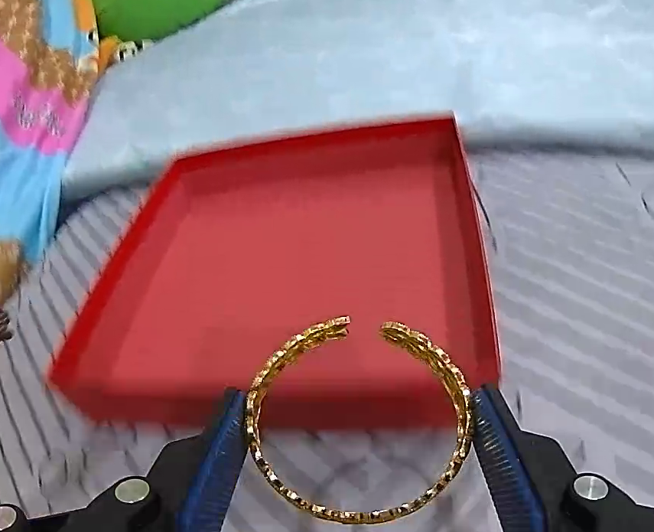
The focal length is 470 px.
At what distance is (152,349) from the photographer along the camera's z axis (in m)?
0.298

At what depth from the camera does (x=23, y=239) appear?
44.0 cm

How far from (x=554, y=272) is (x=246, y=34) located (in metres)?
0.648

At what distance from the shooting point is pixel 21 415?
0.280 meters

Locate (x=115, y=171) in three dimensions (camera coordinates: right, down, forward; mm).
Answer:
(-225, -101, 460)

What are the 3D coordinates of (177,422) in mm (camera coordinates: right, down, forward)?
(-82, 84, 239)

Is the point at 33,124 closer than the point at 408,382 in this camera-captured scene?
No

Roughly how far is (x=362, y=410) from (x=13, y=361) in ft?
0.987

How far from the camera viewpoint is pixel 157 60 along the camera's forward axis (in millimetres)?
732

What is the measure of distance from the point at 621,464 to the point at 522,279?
0.128 metres

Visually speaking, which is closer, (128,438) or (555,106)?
(128,438)

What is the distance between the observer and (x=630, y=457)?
0.572ft

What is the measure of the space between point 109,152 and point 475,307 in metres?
0.420

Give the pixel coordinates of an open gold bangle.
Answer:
(359, 423)

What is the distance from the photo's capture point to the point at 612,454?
0.179 metres

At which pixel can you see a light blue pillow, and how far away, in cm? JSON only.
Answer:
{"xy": [512, 48], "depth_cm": 46.8}

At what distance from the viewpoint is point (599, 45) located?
451 millimetres

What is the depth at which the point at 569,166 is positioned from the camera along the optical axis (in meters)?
0.340

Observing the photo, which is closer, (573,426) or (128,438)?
(573,426)
